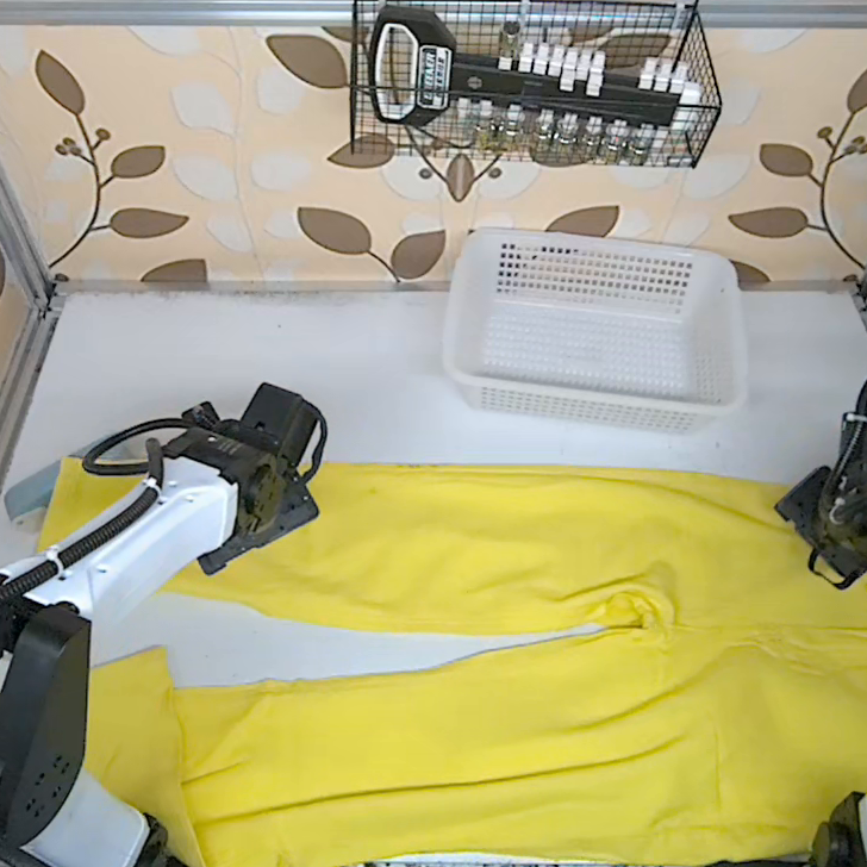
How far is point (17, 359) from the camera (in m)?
1.22
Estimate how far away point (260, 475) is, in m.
0.66
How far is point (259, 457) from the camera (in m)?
0.66
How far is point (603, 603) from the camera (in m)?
0.92
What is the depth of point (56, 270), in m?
1.26
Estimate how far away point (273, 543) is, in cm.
83.7
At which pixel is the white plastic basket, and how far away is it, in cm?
(569, 328), 118.2 cm
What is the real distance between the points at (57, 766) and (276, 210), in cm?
82.5
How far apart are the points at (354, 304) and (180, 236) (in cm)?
25.4
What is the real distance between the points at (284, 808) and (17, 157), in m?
0.83
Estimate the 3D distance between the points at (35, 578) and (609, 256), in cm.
85.8
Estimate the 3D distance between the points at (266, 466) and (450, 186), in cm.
59.1
